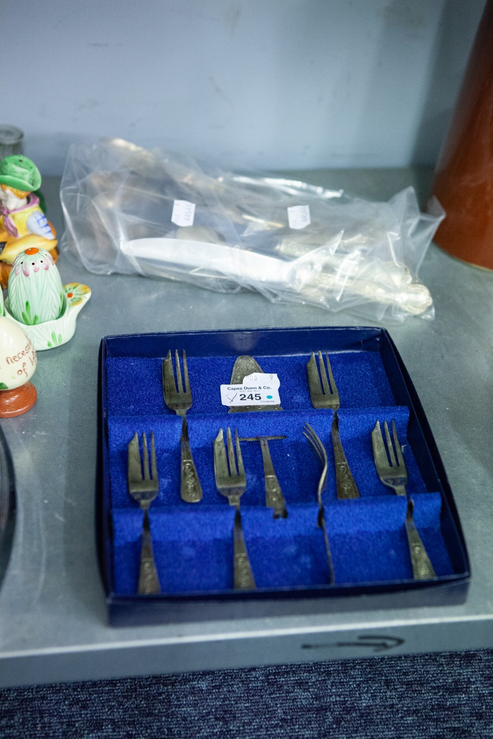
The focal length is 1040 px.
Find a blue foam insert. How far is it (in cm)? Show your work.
Location: (295, 468)
Opposite edges: (109, 459), (440, 504)
Size in pixels = sqrt((440 - 109)**2 + (504 - 459)**2) = 334 px
Real size ~ 23.2 cm
Depth = focal length * real size / size in pixels = 1040 * 23.2 / 334 = 72.2 cm
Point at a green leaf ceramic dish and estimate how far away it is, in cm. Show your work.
Location: (57, 324)
Opposite edges: (31, 340), (90, 290)
Size in pixels = sqrt((90 - 31)**2 + (340 - 290)**2) = 77 px
Real size ~ 6.3 cm
Depth = focal length * real size / size in pixels = 1040 * 6.3 / 77 = 85.1 cm
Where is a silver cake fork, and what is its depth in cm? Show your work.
Location: (145, 498)
Opposite edges: (136, 431), (149, 594)
Size in pixels = sqrt((149 - 136)**2 + (594 - 431)**2) = 164 px
Real size ~ 11.2 cm
Depth = focal length * real size / size in pixels = 1040 * 11.2 / 164 = 71.0 cm
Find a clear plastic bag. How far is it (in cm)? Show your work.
Location: (244, 230)
Opposite edges: (60, 195), (418, 266)
Size in pixels = sqrt((418 - 60)**2 + (266 - 195)**2) = 365 px
Real size ~ 33.0 cm
Depth = focal length * real size / size in pixels = 1040 * 33.0 / 365 = 94.0 cm
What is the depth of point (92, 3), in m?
0.959
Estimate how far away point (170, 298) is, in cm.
93.4
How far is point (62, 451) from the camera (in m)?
0.781
